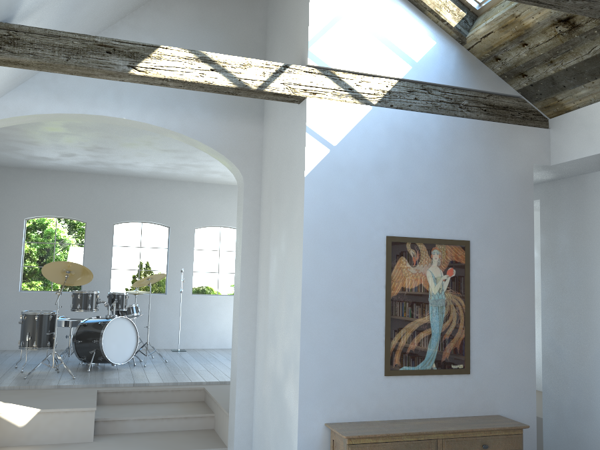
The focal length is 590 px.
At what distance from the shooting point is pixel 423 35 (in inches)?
188

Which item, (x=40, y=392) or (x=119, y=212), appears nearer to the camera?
(x=40, y=392)

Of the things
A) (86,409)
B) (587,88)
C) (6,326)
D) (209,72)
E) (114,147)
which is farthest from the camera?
(6,326)

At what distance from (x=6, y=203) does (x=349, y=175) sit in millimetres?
7225

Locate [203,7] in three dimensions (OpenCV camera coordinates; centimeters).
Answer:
(-91, -204, 552)

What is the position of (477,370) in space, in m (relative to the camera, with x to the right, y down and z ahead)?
(1.40, 1.15, 4.67)

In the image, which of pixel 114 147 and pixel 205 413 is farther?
pixel 114 147

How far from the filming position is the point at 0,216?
9.50 m

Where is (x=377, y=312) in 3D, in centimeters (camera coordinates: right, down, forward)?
(58, 66, 444)

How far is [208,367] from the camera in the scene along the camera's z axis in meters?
8.12

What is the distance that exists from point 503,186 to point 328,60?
1.78 m

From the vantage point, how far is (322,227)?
14.3ft

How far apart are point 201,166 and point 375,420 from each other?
568 cm

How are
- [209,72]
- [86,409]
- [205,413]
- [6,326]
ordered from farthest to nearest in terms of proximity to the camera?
[6,326], [205,413], [86,409], [209,72]

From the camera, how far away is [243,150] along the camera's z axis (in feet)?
18.1

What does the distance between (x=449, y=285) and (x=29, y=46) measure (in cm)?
346

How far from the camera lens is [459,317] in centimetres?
465

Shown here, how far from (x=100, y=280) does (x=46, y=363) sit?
81.0 inches

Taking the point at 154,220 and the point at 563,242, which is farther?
the point at 154,220

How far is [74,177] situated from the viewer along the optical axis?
9.91 metres

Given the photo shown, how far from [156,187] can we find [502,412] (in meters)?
7.29

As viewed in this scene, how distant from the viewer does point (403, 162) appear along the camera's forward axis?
4.61 m

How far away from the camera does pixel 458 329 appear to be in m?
4.64
